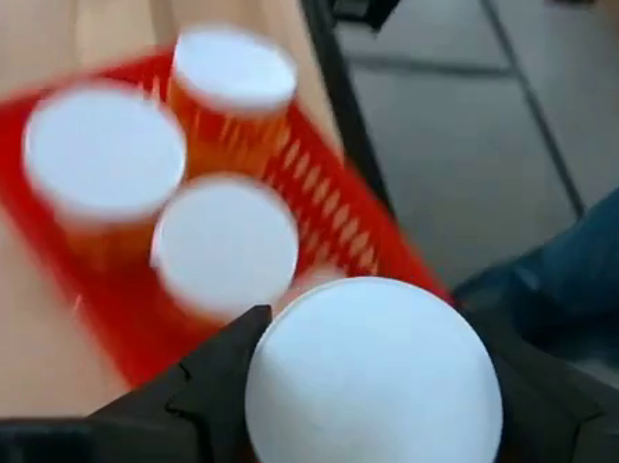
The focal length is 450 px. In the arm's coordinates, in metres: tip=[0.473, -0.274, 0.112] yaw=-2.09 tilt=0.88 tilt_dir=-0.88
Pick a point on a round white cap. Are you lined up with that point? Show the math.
Round white cap: pixel (374, 415)
Going straight down, the gripper lands at: (365, 333)
Error right in the image ≈ -0.012 m
Error up in the image ≈ -0.022 m
Image right, in the arm's axes = (cos(yaw), sin(yaw)) = (cos(-2.09), sin(-2.09)) = (-0.496, -0.868)
Image up, in the arm's axes = (-sin(yaw), cos(yaw)) = (0.868, -0.496)
Move = error right * image right + error up * image up = -0.012 * (-0.496, -0.868) + (-0.022) * (0.868, -0.496) = (-0.013, 0.021) m
Target = tip + move = (0.473, -0.274) + (-0.013, 0.021) = (0.460, -0.253) m
Distance to move = sqrt((-0.013)^2 + 0.021^2) = 0.025 m
Lined up (within 0.02 m)? 0.025 >= 0.02, so no
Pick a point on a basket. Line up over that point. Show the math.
Basket: pixel (351, 238)
Going straight down, the gripper lands at: (365, 333)
Error right in the image ≈ 0.025 m (measured in the arm's xy plane; from this camera angle, the point appears left of the landing spot)
Error up in the image ≈ 0.058 m
Image right, in the arm's axes = (cos(yaw), sin(yaw)) = (cos(-2.09), sin(-2.09)) = (-0.496, -0.868)
Image up, in the arm's axes = (-sin(yaw), cos(yaw)) = (0.868, -0.496)
Move = error right * image right + error up * image up = 0.025 * (-0.496, -0.868) + 0.058 * (0.868, -0.496) = (0.038, -0.050) m
Target = tip + move = (0.473, -0.274) + (0.038, -0.050) = (0.511, -0.324) m
Distance to move = sqrt(0.038^2 + (-0.050)^2) = 0.063 m
Lined up before moving (within 0.02 m)? 0.063 >= 0.02, so no
